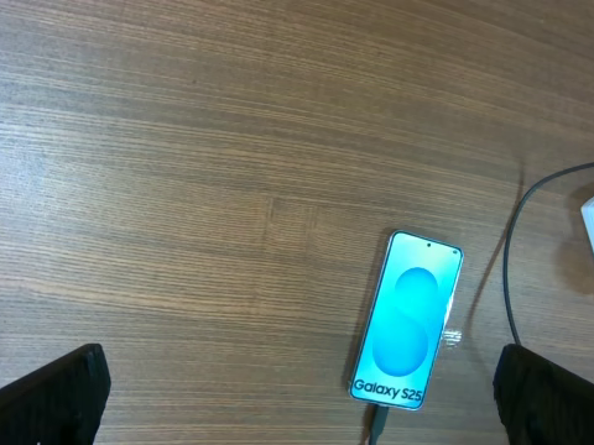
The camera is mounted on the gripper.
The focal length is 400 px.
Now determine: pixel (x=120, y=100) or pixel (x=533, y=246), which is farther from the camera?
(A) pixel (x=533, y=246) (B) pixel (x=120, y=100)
A
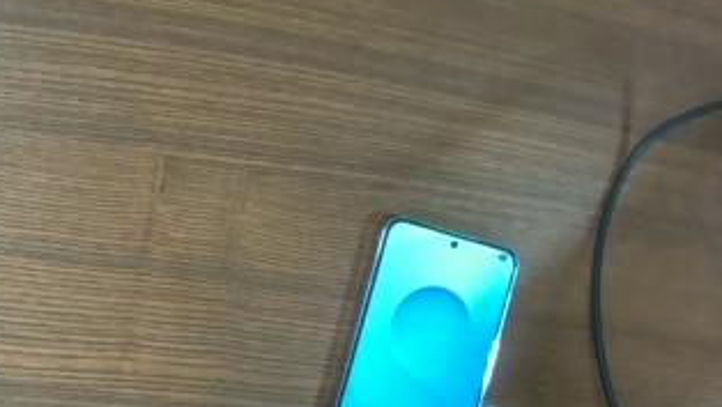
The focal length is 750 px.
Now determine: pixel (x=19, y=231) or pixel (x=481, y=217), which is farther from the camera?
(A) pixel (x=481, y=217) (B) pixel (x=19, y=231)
A
